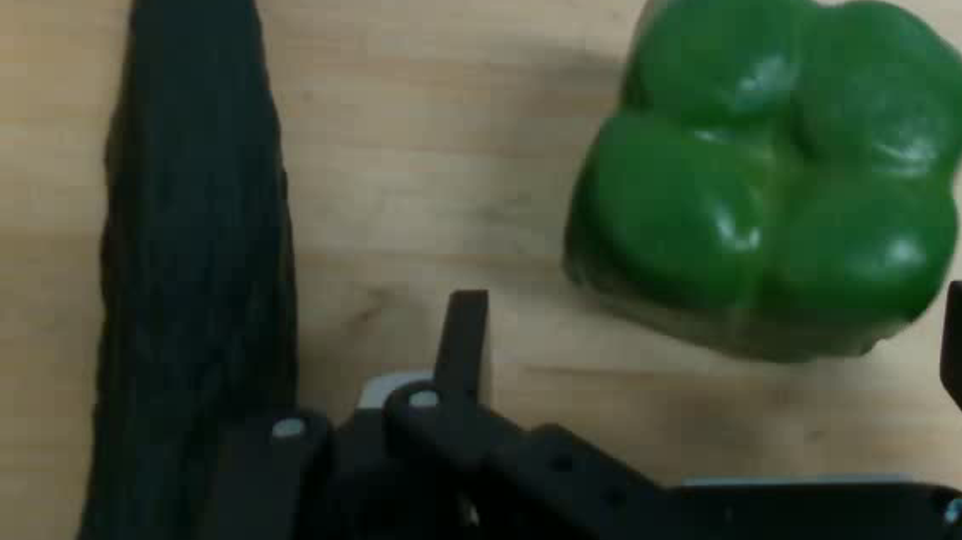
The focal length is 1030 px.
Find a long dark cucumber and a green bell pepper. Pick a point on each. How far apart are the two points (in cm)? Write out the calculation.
Long dark cucumber: at (189, 252), depth ≈ 19.7 cm
Green bell pepper: at (777, 164), depth ≈ 16.9 cm
Difference in the image plane ≈ 10.7 cm
Depth difference = 19.7 - 16.9 = 2.8 cm
Total distance = sqrt(difference in the image plane^2 + depth difference^2) = sqrt(10.7^2 + 2.8^2) = 11.1 cm
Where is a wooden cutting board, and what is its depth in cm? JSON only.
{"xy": [443, 132], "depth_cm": 24.3}
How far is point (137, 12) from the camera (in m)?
0.222
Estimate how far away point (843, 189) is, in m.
0.165
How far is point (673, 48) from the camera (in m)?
0.169
